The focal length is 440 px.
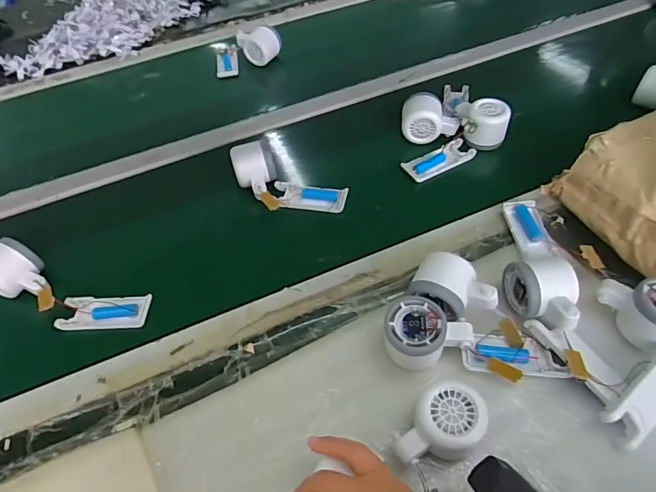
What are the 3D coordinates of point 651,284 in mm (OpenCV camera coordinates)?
(311, 37, 424)

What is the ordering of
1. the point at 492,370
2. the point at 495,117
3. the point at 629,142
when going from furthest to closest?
the point at 495,117, the point at 629,142, the point at 492,370

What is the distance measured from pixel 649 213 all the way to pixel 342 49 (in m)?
0.65

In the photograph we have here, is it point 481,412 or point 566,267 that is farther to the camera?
point 566,267

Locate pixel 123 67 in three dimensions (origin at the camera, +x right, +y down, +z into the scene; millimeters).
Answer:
(-409, -358, 882)

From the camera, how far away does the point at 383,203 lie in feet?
2.06

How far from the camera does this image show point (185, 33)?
3.116 feet

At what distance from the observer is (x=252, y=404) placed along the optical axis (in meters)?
0.43

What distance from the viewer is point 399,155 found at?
665 mm

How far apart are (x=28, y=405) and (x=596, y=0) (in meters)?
1.42

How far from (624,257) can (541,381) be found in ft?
0.61

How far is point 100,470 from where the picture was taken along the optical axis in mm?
398

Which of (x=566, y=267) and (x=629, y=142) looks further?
(x=629, y=142)

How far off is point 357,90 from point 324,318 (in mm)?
443

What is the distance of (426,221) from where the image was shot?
628mm

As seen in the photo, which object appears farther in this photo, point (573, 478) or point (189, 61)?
point (189, 61)

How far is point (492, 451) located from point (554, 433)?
56 millimetres

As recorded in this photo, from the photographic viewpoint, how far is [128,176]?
67.1 cm

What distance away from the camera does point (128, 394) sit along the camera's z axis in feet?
1.48

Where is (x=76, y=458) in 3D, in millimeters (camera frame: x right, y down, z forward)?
(-231, 195, 405)

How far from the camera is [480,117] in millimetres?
616

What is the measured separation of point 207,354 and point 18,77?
769mm

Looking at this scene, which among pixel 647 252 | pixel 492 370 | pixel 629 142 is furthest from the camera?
pixel 629 142
